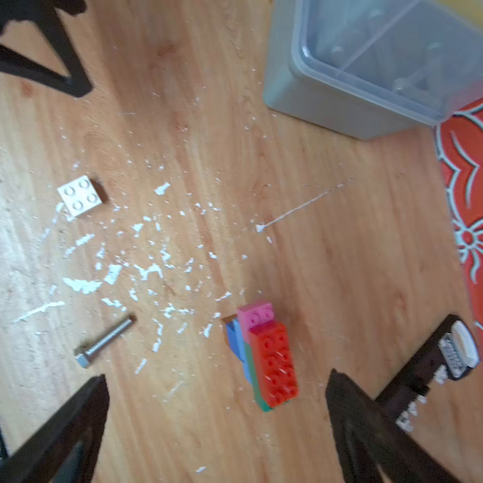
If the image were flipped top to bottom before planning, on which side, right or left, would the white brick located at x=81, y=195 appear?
left
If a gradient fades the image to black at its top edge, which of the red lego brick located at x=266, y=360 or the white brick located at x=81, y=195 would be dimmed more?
the white brick
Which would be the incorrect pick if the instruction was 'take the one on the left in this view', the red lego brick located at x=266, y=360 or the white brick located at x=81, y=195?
the red lego brick
